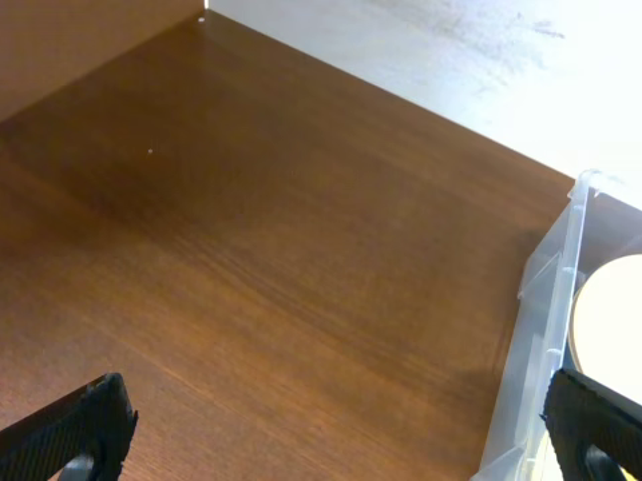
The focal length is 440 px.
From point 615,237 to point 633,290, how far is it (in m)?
0.06

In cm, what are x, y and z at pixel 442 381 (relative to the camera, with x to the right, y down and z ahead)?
(11.8, 13.7, 41.6)

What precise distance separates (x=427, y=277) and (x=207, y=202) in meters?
0.26

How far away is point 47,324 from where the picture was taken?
0.40 m

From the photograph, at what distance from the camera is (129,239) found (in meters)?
0.46

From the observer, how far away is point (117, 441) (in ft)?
0.30

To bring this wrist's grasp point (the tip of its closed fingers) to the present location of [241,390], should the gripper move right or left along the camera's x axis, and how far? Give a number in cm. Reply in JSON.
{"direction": "left", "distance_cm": 7.4}

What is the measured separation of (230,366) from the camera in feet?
1.31

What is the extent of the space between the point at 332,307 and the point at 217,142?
27.0cm

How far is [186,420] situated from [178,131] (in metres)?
0.36

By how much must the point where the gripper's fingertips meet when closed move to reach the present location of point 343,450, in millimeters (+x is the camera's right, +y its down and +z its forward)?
(15, 146, 273)

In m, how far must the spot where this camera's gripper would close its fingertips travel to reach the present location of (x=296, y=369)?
0.32

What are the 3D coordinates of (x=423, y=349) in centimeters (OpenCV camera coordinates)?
(10.4, 11.0, 43.3)

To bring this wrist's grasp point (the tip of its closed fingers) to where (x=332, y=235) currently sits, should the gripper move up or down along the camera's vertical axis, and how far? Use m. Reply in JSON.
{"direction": "up", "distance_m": 0.039}

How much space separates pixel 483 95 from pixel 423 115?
0.09 m

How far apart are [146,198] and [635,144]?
0.62 m

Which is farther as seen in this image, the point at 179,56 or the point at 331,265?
the point at 179,56

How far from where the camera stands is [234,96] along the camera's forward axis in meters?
0.62

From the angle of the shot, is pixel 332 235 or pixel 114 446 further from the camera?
pixel 332 235

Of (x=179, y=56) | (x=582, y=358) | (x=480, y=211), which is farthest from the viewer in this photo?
(x=179, y=56)

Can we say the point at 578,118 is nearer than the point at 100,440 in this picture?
No

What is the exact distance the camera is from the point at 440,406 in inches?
15.80

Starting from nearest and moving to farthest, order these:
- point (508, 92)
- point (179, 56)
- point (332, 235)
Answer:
1. point (332, 235)
2. point (508, 92)
3. point (179, 56)

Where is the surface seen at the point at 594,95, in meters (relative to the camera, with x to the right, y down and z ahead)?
(0.356, -0.189, 0.543)

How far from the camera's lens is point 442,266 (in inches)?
19.60

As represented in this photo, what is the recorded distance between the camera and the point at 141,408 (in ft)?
1.21

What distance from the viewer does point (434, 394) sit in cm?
40.8
